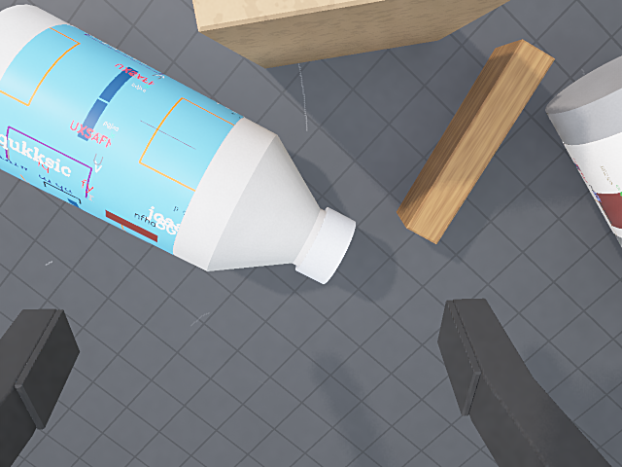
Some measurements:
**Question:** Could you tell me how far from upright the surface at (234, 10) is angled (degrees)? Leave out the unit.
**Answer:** 90

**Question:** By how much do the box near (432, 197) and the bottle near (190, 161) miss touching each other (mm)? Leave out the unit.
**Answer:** 21

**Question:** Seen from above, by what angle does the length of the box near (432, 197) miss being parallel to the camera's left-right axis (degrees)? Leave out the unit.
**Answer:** 62

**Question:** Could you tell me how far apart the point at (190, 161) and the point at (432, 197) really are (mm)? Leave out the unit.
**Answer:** 97

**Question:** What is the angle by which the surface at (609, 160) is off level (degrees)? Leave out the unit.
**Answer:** 52

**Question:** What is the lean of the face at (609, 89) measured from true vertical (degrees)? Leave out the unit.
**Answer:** 1

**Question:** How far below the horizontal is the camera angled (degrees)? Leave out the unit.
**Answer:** 75

